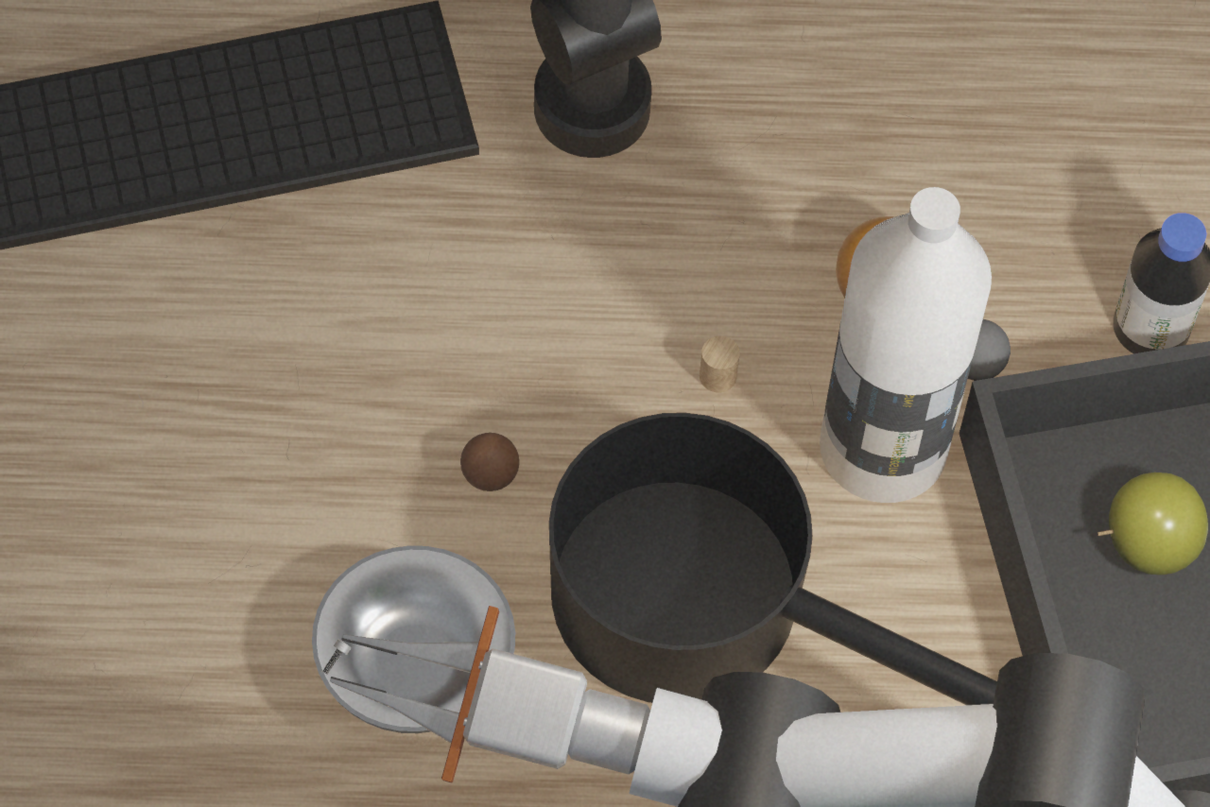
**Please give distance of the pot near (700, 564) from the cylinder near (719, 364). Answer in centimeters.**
14 cm.

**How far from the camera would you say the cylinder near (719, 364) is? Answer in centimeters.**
230 cm.

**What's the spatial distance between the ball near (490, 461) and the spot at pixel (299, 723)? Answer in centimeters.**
22 cm.

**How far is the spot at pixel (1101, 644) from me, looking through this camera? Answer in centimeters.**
225 cm.

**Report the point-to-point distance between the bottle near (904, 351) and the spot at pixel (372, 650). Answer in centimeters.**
41 cm.

